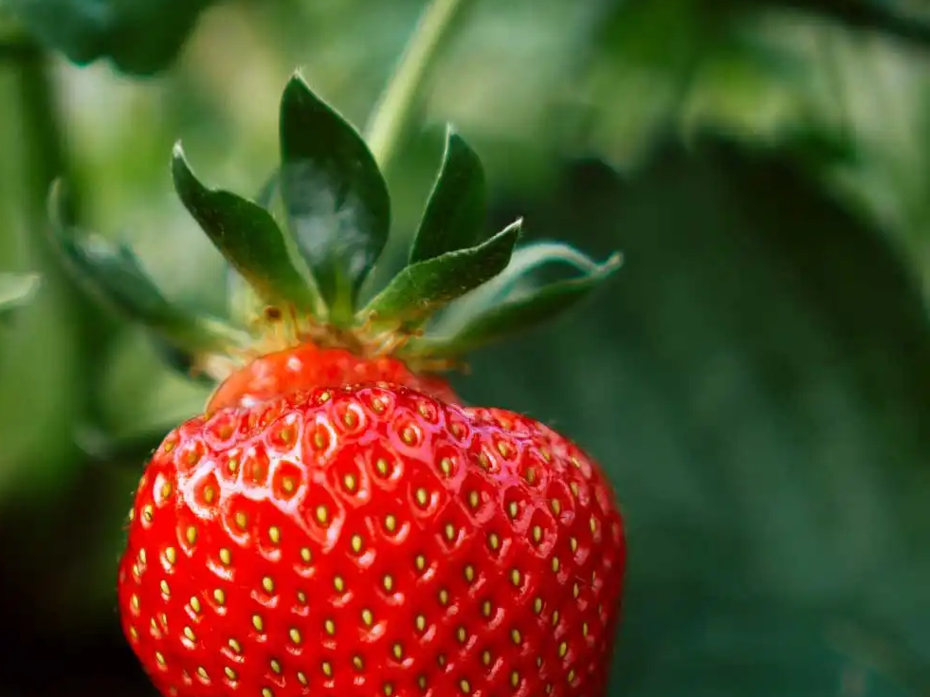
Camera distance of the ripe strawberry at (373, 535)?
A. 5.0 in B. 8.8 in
A.
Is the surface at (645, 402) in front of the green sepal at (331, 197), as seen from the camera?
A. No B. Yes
A.
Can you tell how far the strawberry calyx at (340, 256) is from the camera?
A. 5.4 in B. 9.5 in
A.
